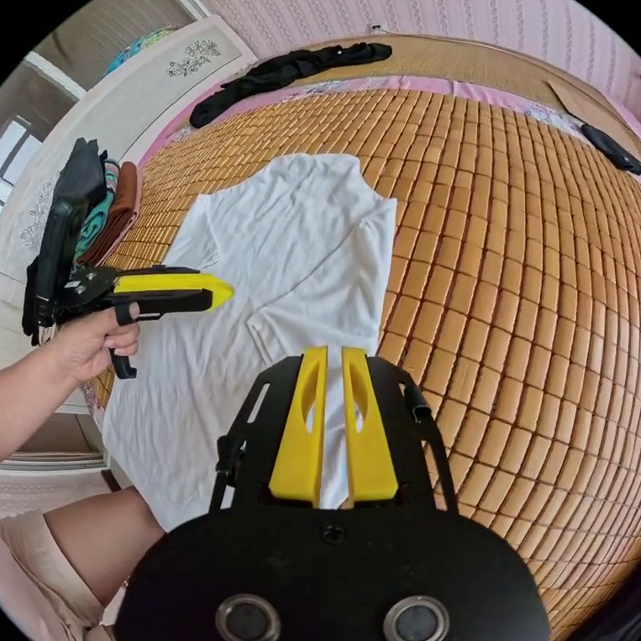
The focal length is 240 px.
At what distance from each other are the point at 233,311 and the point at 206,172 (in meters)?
0.351

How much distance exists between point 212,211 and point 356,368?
1.164 ft

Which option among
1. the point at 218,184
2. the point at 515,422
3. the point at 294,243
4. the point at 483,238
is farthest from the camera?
the point at 218,184

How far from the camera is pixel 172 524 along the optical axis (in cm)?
20.1

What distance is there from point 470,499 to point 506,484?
3.2cm

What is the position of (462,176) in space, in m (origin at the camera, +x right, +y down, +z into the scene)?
(0.158, -0.169, 0.213)

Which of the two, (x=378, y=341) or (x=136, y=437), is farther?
(x=136, y=437)

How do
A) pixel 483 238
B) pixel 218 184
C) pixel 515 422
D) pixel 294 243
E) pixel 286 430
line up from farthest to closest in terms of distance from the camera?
pixel 218 184, pixel 294 243, pixel 483 238, pixel 515 422, pixel 286 430

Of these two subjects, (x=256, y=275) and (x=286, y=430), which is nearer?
(x=286, y=430)

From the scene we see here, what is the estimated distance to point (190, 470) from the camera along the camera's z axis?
8.30 inches

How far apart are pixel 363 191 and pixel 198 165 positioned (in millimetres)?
431

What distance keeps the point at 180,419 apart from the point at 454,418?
0.287 m

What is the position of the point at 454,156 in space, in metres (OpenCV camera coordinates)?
(0.161, -0.209, 0.225)

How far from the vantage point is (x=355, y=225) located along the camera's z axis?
0.230 meters

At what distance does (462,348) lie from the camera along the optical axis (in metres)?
0.167

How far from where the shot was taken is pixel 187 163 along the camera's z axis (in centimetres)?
47.2

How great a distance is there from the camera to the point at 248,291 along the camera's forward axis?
25.5 cm

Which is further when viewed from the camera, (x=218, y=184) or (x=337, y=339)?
(x=218, y=184)

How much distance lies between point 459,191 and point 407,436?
25.7cm

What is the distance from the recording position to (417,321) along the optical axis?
7.33 inches

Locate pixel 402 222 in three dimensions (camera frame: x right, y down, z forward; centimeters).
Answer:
(8.2, -10.1, 22.1)

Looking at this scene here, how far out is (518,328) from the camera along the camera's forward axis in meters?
0.155

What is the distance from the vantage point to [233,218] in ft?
1.014
